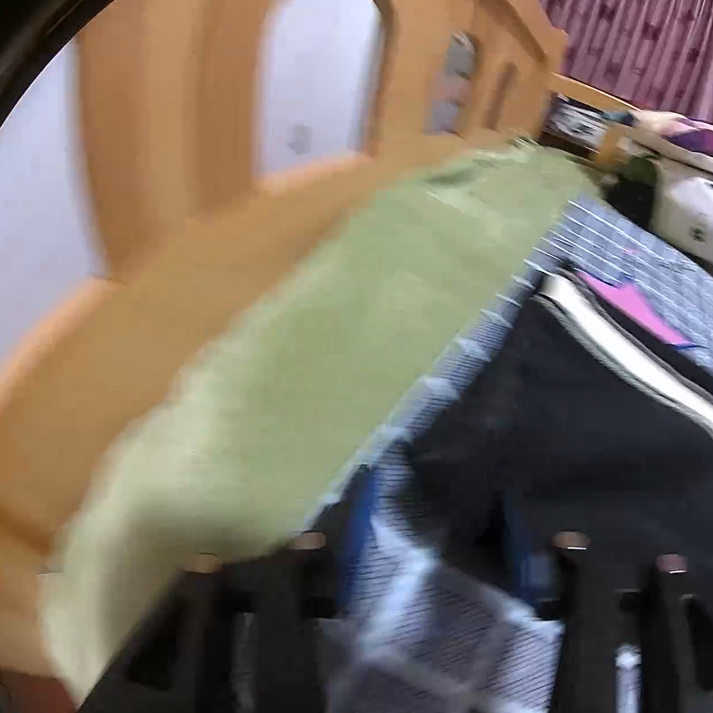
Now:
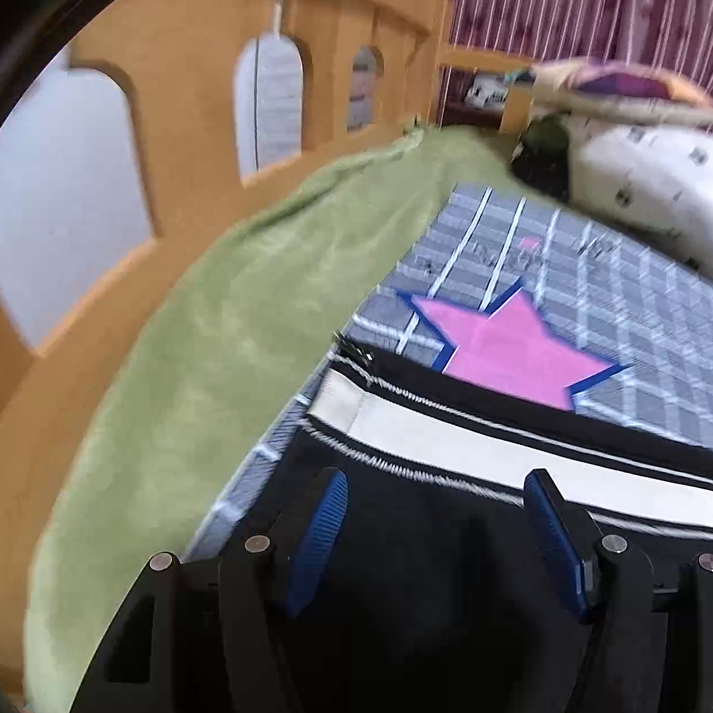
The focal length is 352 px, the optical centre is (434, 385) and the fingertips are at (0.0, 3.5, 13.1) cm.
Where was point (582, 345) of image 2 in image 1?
[674, 325]
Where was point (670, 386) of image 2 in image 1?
out of view
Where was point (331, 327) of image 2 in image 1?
[511, 263]
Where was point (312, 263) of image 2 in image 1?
[479, 219]
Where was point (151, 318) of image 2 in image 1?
[356, 213]
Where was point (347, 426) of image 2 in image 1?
[573, 312]
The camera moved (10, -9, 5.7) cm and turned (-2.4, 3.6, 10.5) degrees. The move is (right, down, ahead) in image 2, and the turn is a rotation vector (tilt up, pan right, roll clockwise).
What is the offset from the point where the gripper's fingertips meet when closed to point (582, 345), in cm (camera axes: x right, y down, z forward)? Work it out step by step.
In image 1: (674, 325)
Lens distortion: too large to triangulate
Depth by eye ≈ 26.6 cm
Right of the camera ≈ 12.0 cm
Down from the camera ≈ -3.2 cm
From the fingertips = (right, down, depth) - fingertips = (12.0, -3.2, 26.6) - (0.0, 3.5, 13.1) = (12.0, -6.7, 13.5) cm
Would closing now pinch that exact spot? no
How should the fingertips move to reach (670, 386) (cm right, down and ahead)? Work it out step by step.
In image 1: out of view, so can't triangulate
Depth by eye ≈ 25.3 cm
Right of the camera ≈ 20.2 cm
Down from the camera ≈ 0.1 cm
From the fingertips = (right, down, depth) - fingertips = (20.2, 0.1, 25.3) - (0.0, 3.5, 13.1) = (20.2, -3.4, 12.2) cm
Would closing now pinch that exact spot? no
